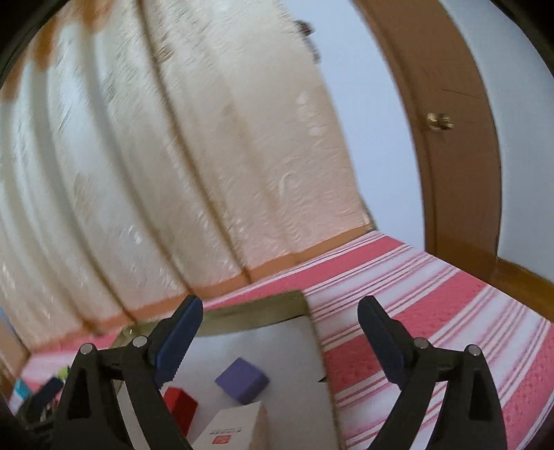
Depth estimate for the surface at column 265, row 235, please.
About 0.345 metres from the camera.

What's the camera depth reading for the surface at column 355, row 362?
0.174 metres.

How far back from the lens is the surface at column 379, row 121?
It's 0.411 metres away.

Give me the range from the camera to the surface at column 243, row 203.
The surface at column 243, row 203 sits about 0.311 metres away.

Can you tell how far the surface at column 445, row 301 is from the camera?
Somewhere near 0.188 metres.

